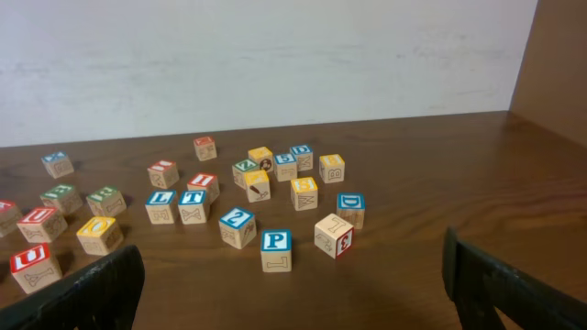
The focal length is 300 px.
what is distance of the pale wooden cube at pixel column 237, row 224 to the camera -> 323 millimeters.
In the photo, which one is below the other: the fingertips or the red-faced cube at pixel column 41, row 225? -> The fingertips.
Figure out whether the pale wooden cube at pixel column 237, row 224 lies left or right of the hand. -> Left.
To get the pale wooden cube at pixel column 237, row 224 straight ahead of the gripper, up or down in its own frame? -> Down.
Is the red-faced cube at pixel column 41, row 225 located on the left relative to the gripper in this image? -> Yes.
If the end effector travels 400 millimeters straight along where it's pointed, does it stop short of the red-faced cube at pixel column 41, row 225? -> No.
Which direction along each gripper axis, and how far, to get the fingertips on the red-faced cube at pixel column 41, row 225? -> Left: 285 millimeters, then down: 132 millimeters, then forward: 203 millimeters.
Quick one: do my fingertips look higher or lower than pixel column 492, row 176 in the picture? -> Lower.
